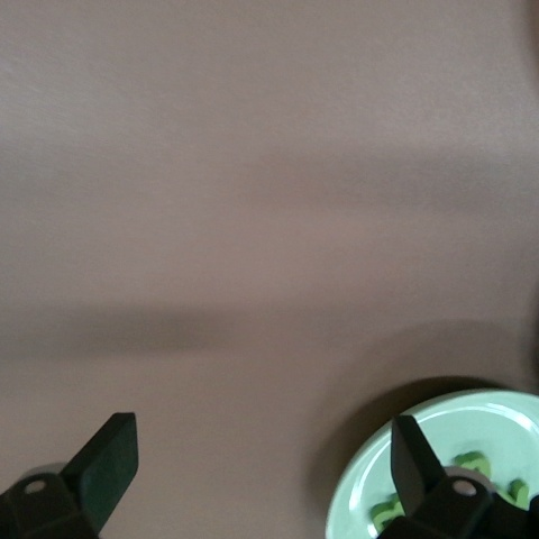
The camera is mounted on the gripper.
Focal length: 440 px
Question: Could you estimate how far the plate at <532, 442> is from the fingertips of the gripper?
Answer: About 24.7cm.

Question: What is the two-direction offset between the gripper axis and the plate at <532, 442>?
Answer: Right 18.6cm, down 7.4cm.

